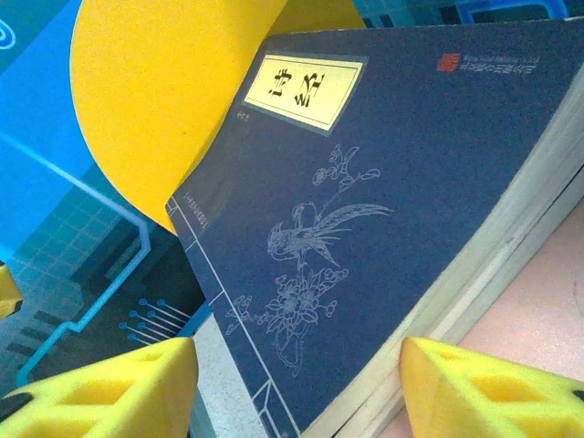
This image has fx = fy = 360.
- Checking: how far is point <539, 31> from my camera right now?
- The z-distance from the camera to point <539, 31> is 3.4 inches.
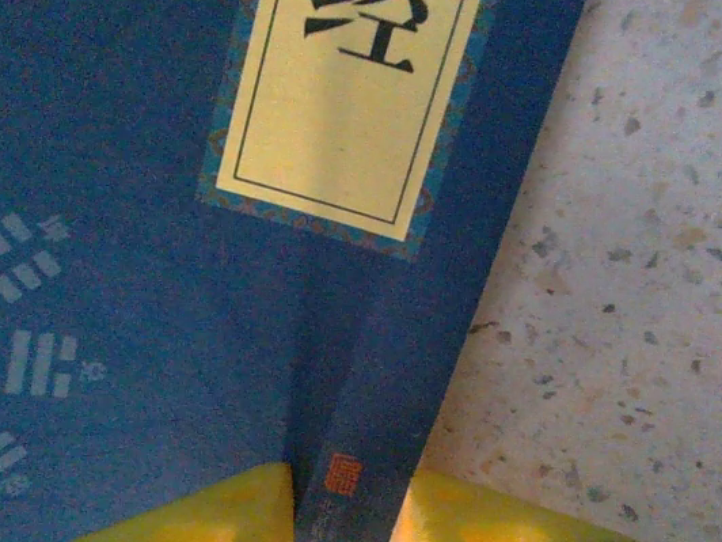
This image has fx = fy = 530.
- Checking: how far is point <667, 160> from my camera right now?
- The z-distance from the camera to point <667, 160> is 3.1 inches.
